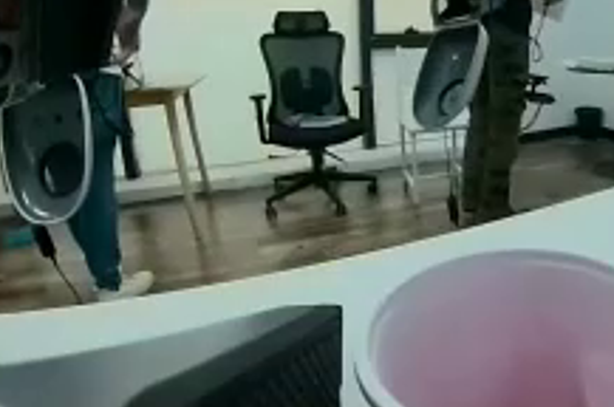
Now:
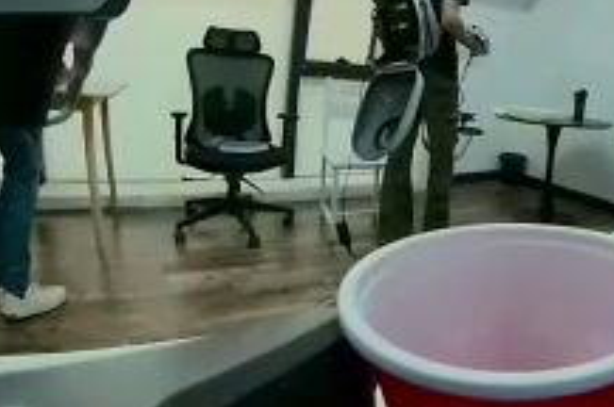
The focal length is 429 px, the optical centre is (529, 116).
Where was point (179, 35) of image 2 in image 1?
[249, 23]
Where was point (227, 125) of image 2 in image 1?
[306, 103]
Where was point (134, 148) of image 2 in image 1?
[220, 134]
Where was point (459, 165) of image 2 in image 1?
[531, 125]
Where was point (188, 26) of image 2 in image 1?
[257, 14]
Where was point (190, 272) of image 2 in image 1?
[283, 243]
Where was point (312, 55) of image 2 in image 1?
[380, 27]
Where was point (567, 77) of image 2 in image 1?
out of view
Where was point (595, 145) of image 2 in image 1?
out of view
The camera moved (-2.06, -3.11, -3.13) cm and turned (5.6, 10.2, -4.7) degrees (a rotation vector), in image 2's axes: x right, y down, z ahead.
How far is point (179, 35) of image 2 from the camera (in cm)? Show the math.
Same point in image 1: (249, 23)
Lens distortion: too large to triangulate
Depth by eye ≈ 242.3 cm
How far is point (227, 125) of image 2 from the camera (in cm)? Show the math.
Same point in image 1: (306, 103)
Lens distortion: too large to triangulate
Depth by eye ≈ 230.5 cm
